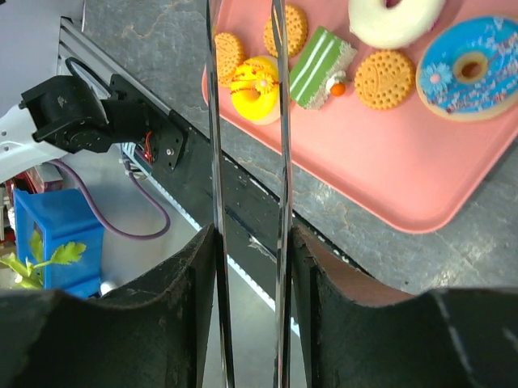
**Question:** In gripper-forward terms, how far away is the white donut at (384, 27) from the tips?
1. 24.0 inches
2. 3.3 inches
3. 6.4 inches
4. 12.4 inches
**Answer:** 3

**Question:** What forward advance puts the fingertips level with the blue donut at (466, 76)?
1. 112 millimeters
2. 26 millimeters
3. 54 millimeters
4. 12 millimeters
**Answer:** 1

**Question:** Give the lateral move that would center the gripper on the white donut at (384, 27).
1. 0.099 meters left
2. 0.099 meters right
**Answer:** 2

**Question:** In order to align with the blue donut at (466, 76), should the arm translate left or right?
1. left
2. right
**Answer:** 2

